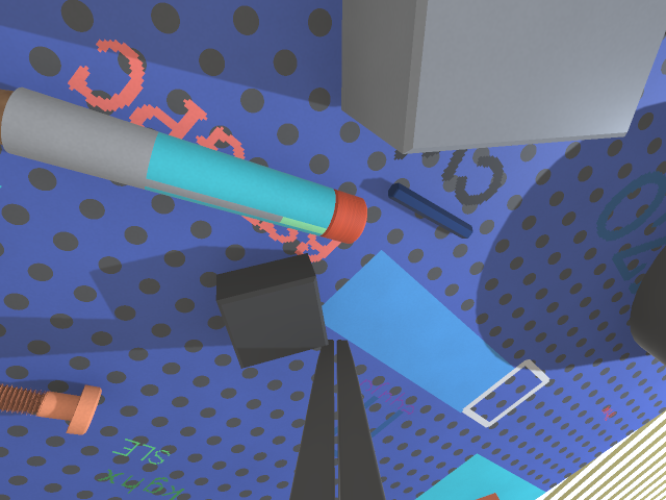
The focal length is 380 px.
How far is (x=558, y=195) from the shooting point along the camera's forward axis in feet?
0.473

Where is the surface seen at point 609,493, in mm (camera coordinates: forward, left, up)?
(314, -226, -199)

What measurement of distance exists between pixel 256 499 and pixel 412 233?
0.523 feet

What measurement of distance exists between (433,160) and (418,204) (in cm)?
1.5

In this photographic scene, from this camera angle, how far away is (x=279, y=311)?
119mm

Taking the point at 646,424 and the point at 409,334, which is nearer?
the point at 409,334

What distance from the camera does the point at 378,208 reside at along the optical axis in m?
0.128

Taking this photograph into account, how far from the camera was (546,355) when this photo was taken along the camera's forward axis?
19.4cm

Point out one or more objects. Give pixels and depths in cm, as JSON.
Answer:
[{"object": "block", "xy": [272, 309], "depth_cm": 11.8}, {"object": "bolt", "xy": [53, 405], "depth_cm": 12.3}, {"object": "marker", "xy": [172, 166], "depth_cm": 9.2}]

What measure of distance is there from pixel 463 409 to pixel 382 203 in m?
0.133

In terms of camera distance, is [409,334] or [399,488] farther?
[399,488]

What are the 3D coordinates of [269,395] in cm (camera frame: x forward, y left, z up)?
(16.0, 2.7, -6.0)

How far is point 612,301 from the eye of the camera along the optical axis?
185 mm

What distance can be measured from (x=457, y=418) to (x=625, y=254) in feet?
0.370

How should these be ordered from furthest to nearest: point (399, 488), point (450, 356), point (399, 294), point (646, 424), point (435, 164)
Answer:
1. point (646, 424)
2. point (399, 488)
3. point (450, 356)
4. point (399, 294)
5. point (435, 164)

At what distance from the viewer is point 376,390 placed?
0.574 feet

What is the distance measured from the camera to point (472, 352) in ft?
0.586

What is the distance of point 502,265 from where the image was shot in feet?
0.509
